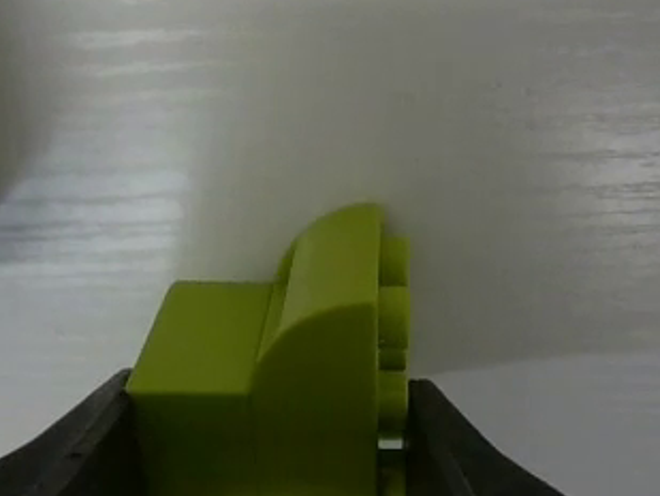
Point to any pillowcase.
I can't spot any pillowcase.
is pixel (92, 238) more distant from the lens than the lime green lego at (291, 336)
Yes
